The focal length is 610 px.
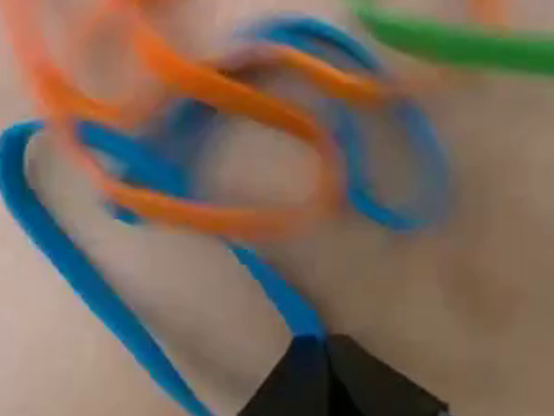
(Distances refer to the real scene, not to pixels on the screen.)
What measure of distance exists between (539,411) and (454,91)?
0.057m

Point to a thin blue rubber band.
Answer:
[146, 277]

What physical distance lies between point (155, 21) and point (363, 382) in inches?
2.76

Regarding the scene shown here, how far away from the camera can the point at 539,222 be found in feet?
0.333

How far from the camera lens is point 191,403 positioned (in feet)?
0.370

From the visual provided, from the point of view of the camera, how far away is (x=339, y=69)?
0.104 m

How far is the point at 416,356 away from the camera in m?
0.106

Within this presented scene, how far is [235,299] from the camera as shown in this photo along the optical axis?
0.364ft

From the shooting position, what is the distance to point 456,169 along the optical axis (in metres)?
0.102

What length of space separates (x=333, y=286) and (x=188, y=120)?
0.039 metres

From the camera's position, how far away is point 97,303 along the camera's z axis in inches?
4.48

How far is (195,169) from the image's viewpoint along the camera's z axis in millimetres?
110

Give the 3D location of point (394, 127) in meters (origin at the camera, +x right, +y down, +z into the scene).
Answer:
(0.019, -0.013, 0.103)

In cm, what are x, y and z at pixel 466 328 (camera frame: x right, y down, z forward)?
(3.3, 2.1, 10.5)

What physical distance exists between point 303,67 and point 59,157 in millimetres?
48
